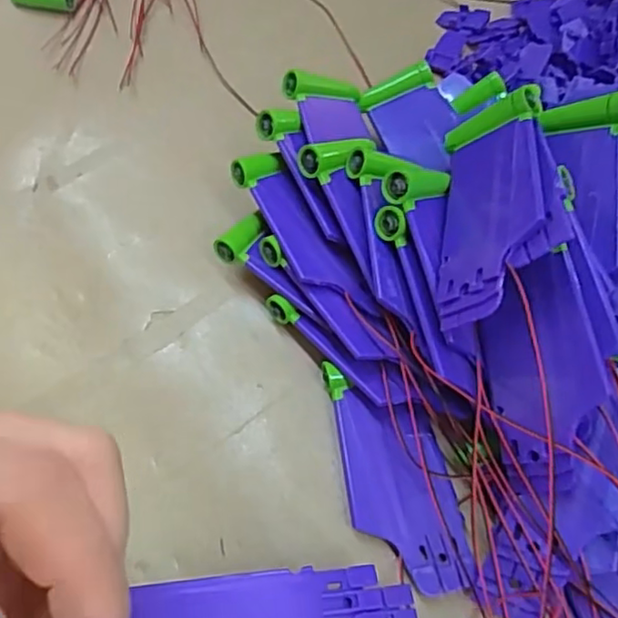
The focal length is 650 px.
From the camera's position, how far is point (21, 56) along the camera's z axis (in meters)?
0.354

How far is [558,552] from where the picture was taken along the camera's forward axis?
204 mm

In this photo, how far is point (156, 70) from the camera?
1.134ft

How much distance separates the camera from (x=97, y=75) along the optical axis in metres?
0.342

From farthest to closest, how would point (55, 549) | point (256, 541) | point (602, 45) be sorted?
point (602, 45) > point (256, 541) > point (55, 549)

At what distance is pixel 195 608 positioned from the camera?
19.5 cm

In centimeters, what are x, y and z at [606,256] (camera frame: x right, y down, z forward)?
(9.9, -1.8, 22.0)

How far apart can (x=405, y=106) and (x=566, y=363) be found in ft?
0.498

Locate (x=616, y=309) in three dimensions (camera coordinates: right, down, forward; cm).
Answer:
(10.1, 0.0, 21.6)

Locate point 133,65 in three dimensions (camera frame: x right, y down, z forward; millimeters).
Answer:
(-94, -130, 345)

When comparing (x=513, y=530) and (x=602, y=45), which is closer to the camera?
(x=513, y=530)

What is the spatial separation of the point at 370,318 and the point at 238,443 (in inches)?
2.78

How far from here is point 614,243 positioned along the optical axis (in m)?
0.222

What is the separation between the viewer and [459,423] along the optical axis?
0.235 metres

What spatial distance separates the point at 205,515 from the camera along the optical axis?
0.774 feet

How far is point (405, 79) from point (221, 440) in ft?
0.595

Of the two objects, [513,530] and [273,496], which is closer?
[513,530]

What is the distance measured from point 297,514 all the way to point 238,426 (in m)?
0.041

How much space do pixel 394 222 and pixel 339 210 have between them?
0.023m

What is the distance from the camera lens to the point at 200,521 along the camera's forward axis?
0.770 ft

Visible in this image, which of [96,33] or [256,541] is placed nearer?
[256,541]

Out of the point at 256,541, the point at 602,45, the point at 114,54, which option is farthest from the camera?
the point at 114,54

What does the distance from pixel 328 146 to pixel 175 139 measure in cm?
10.6
